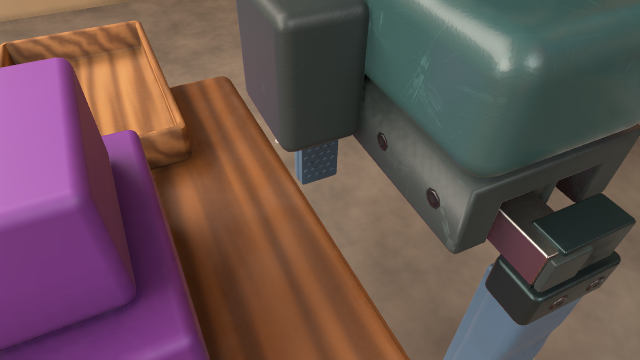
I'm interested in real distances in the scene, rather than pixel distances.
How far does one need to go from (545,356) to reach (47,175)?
128.7 centimetres

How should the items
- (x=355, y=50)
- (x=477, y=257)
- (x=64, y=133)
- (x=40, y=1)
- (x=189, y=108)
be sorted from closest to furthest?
(x=355, y=50)
(x=64, y=133)
(x=189, y=108)
(x=477, y=257)
(x=40, y=1)

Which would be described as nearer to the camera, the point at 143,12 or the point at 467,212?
the point at 467,212

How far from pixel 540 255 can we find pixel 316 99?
0.057 m

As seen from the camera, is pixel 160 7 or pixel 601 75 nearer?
pixel 601 75

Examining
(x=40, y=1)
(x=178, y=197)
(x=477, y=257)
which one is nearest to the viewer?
(x=178, y=197)

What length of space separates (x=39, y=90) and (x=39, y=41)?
1.653 feet

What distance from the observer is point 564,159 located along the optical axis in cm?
8.9

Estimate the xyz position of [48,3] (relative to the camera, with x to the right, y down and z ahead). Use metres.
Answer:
(-1.640, -1.066, 2.703)

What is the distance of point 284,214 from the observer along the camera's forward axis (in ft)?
1.561

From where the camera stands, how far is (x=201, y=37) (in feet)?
8.270

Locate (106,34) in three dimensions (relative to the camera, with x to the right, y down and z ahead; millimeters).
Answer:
(-335, -228, 703)

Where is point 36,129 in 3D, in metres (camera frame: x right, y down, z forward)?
(-0.148, -0.026, 0.234)

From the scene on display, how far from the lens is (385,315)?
4.117 feet

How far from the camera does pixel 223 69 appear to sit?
2259 mm

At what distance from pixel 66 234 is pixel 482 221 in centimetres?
19.1

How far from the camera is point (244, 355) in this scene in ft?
1.188

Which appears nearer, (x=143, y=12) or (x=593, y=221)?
(x=593, y=221)

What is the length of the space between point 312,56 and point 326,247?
36.1 cm

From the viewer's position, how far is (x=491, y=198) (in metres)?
0.085

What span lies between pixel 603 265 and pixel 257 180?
440 mm

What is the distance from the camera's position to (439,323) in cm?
123.8

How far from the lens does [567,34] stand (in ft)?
0.222
